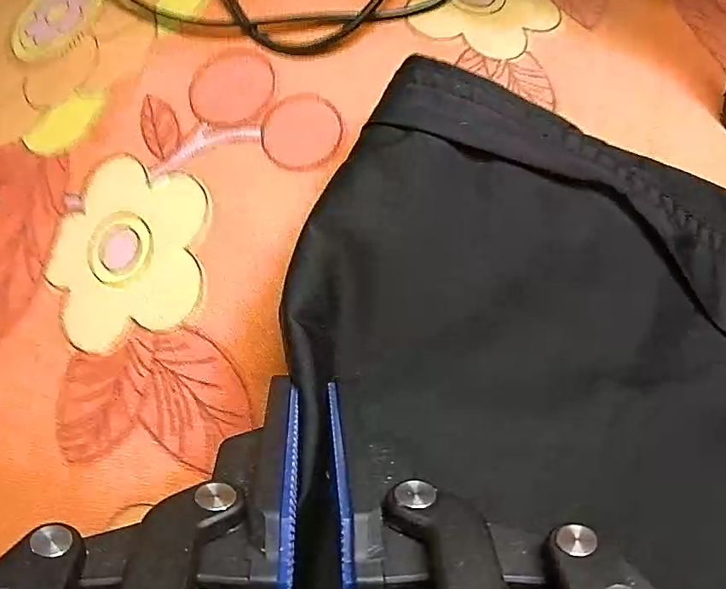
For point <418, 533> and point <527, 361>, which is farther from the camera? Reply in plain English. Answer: Point <527, 361> is the farther one.
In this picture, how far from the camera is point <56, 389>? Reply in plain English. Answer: Point <56, 389> sits about 167 millimetres away.
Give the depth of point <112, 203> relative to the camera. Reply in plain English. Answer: Approximately 186 millimetres.
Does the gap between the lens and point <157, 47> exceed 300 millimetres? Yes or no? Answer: no
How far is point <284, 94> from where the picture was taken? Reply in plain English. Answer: Point <284, 94> sits about 192 millimetres away.
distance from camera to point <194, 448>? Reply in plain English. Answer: Depth: 158 millimetres.
